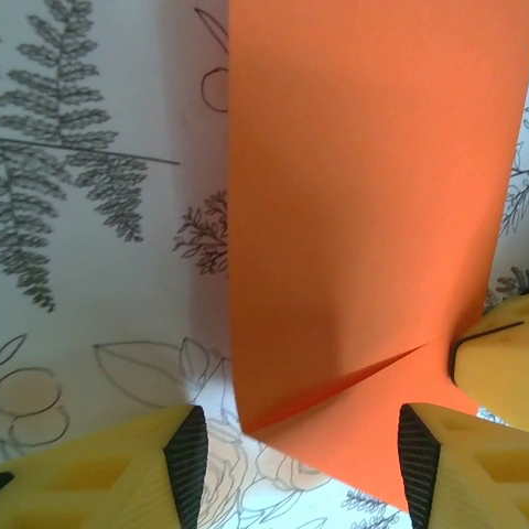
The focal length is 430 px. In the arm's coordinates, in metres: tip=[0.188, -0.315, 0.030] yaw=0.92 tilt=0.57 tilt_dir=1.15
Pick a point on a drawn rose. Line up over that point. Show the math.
Drawn rose: at (287, 473)
Going straight down, the gripper lands at: (271, 389)
Gap right in the picture ≈ 0.004 m
Gap up in the picture ≈ -0.031 m
Picture right, in the arm's axes = (cos(yaw), sin(yaw)) = (cos(0.92), sin(0.92)) = (0.606, 0.796)
Picture up, in the arm's axes = (-sin(yaw), cos(yaw)) = (-0.796, 0.606)
Move = gap right × picture right + gap up × picture up = 0.004 × (0.606, 0.796) + (-0.031) × (-0.796, 0.606) = (0.027, -0.016) m
New position = tip + move = (0.188, -0.315) + (0.027, -0.016) = (0.215, -0.331) m
Length of the move = √(0.027² + (-0.016)²) = 0.031 m
Lined up before moving (within 0.02 m)? 0.031 ≥ 0.02, so no
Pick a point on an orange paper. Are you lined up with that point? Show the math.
Orange paper: at (375, 110)
Going straight down, the gripper lands at: (271, 389)
Gap right in the picture ≈ 0.027 m
Gap up in the picture ≈ 0.065 m
Picture right, in the arm's axes = (cos(yaw), sin(yaw)) = (cos(0.92), sin(0.92)) = (0.606, 0.796)
Picture up, in the arm's axes = (-sin(yaw), cos(yaw)) = (-0.796, 0.606)
Move = gap right × picture right + gap up × picture up = 0.027 × (0.606, 0.796) + 0.065 × (-0.796, 0.606) = (-0.035, 0.061) m
New position = tip + move = (0.188, -0.315) + (-0.035, 0.061) = (0.153, -0.254) m
Length of the move = √((-0.035)² + 0.061²) = 0.070 m
Lined up (within 0.02 m)? 0.070 ≥ 0.02, so no
